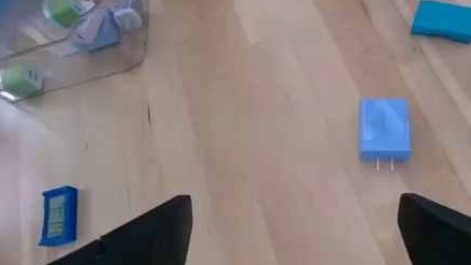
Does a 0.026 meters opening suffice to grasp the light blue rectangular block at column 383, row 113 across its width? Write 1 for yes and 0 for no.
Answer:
0
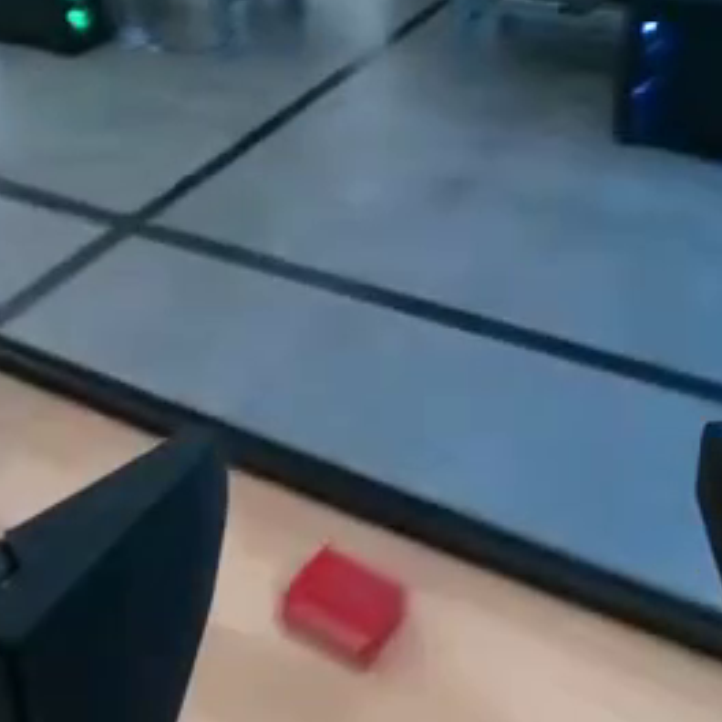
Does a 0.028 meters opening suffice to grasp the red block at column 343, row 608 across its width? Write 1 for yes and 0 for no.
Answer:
0
